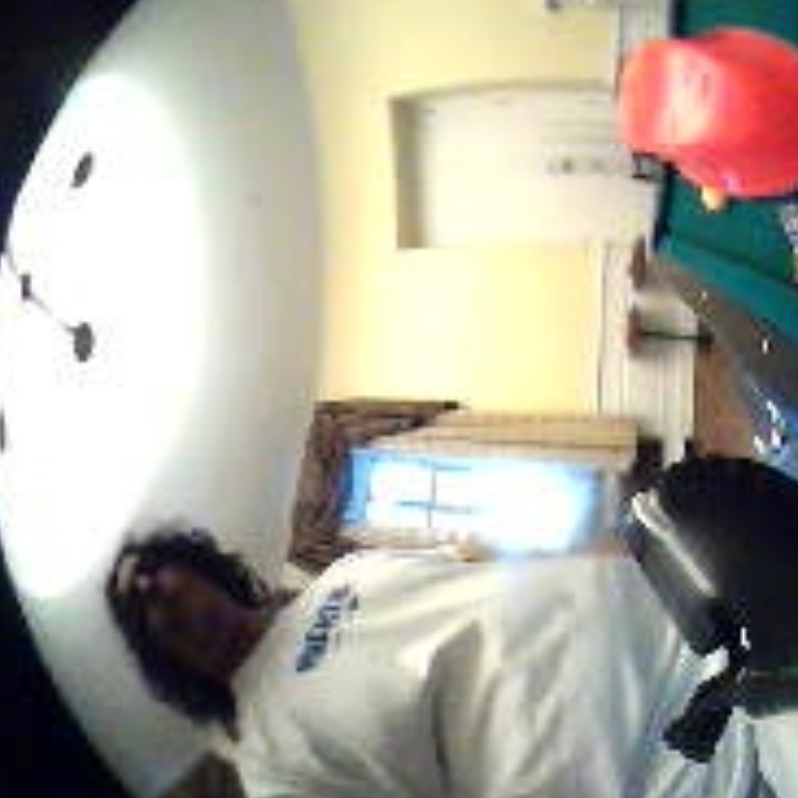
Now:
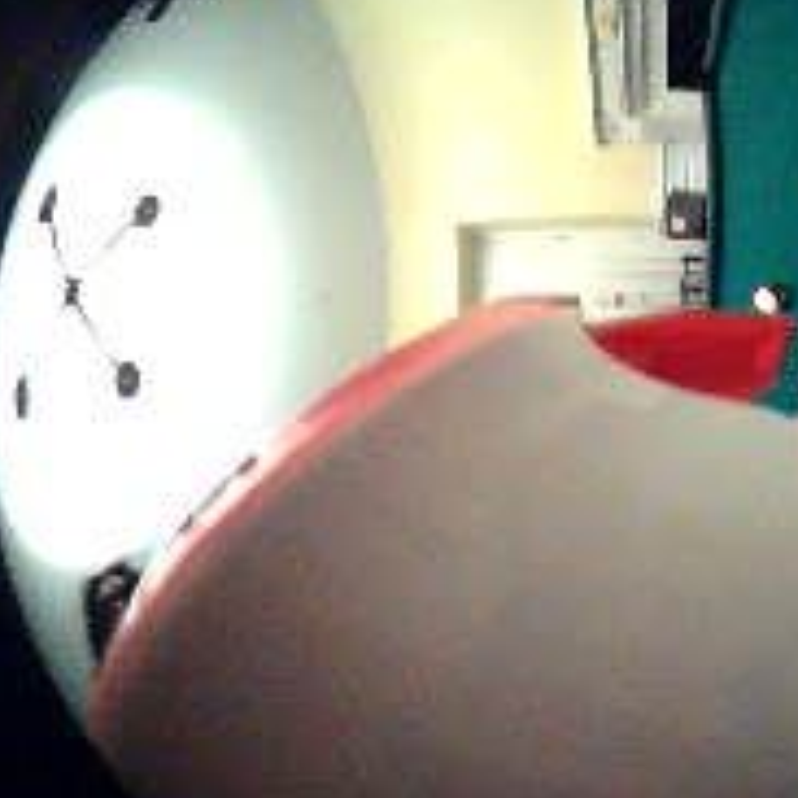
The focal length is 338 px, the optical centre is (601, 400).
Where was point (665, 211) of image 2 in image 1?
[618, 76]
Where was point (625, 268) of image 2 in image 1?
[574, 132]
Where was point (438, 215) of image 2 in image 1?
[367, 92]
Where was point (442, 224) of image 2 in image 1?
[372, 100]
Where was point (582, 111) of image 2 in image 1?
out of view
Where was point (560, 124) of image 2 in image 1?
out of view
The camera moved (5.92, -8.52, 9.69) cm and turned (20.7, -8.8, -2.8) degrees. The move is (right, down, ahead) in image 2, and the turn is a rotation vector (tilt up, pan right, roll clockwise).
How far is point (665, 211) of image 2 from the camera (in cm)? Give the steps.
Same point in image 1: (618, 76)
Lens distortion: too large to triangulate
Depth ≈ 250.8 cm
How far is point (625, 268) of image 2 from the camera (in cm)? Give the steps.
Same point in image 1: (574, 132)
Lens distortion: too large to triangulate
Depth ≈ 306.2 cm
